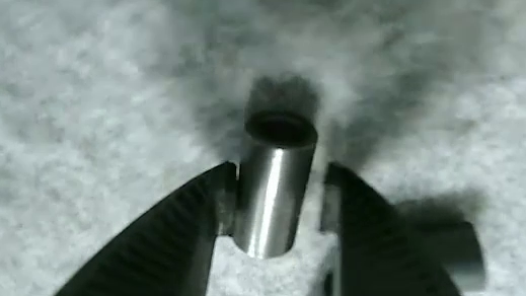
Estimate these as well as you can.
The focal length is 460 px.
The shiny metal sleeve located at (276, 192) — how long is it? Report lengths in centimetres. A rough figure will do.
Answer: 4 cm
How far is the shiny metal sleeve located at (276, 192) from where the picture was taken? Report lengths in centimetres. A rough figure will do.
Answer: 10 cm
